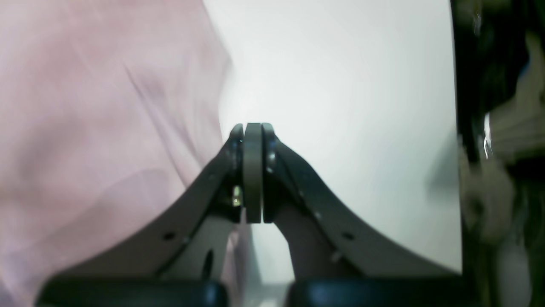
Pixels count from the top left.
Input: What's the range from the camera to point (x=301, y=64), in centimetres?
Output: 22.9
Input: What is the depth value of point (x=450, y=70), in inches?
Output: 12.0
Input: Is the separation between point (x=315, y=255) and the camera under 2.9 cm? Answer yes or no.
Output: No
